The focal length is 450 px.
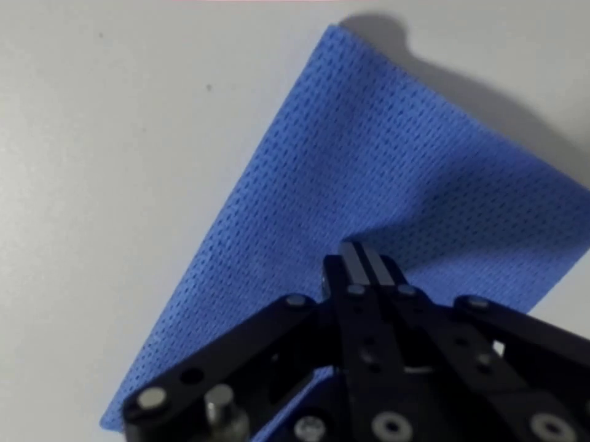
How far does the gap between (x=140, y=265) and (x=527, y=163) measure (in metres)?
0.15

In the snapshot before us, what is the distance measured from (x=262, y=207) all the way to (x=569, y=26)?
0.406ft

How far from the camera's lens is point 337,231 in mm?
171

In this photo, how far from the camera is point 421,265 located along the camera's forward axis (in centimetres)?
17.9

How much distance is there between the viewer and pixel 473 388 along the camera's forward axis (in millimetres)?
89

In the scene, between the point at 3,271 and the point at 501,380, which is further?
the point at 3,271

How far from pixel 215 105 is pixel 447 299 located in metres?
0.12

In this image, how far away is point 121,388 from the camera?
19.9 cm

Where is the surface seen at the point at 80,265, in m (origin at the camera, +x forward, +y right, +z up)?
(0.180, -0.087, -0.018)

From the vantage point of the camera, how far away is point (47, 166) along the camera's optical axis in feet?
0.54

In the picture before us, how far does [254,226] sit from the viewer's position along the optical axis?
168 mm

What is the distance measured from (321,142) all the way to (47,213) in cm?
10.8

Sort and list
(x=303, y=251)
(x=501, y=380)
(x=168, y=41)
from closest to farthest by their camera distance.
(x=501, y=380), (x=168, y=41), (x=303, y=251)

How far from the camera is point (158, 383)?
9.0 cm

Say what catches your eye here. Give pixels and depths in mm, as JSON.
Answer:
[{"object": "cloth", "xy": [299, 203], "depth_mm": 166}, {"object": "counter", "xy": [23, 233], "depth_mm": 172}]

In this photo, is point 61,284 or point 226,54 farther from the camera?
point 61,284

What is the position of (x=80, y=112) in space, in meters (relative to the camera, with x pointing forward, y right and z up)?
(0.157, -0.076, 0.038)

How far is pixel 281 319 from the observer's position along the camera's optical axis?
0.375 ft
